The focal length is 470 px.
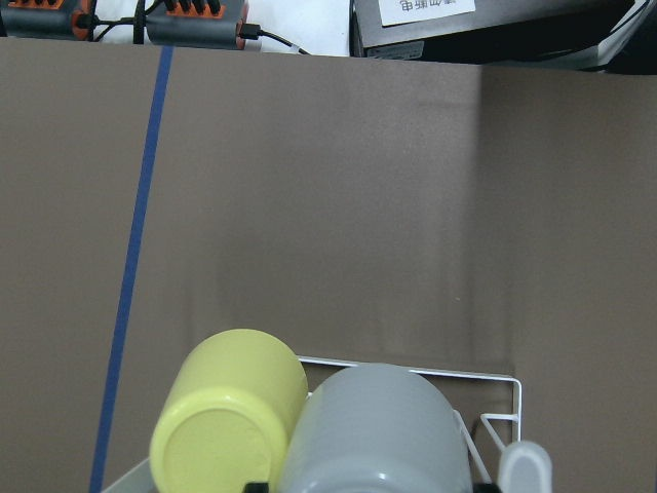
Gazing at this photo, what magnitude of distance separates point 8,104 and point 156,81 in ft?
0.42

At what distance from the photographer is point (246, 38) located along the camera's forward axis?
1.551 ft

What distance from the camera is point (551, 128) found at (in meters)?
0.35

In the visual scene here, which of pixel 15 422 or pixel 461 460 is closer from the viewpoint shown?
pixel 461 460

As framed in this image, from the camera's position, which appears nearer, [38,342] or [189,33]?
[38,342]

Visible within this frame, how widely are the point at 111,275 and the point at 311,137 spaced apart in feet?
0.63

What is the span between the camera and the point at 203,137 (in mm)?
377

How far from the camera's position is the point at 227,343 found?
0.23 m

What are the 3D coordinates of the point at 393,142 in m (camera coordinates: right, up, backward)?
(0.049, 0.078, -0.362)

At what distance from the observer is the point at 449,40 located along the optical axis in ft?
1.35

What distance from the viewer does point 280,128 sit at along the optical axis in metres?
0.37

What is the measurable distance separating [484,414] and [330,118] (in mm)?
245

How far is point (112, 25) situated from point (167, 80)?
0.536ft

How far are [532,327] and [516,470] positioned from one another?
174 mm

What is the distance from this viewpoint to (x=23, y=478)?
0.36 m

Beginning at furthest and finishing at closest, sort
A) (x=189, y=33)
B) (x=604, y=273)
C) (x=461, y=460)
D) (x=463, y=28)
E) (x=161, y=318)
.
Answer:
(x=189, y=33) > (x=463, y=28) > (x=161, y=318) > (x=604, y=273) > (x=461, y=460)

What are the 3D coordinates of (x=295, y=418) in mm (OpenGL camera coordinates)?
(-15, -77, -210)

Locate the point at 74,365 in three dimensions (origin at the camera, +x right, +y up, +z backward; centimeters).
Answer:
(-19.8, -9.3, -36.8)

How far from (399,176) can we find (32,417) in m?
0.34

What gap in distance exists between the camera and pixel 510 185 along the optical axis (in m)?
0.35

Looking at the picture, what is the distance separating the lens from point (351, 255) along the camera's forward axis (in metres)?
0.36

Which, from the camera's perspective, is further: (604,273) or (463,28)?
(463,28)

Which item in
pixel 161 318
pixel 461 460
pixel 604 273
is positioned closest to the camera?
pixel 461 460
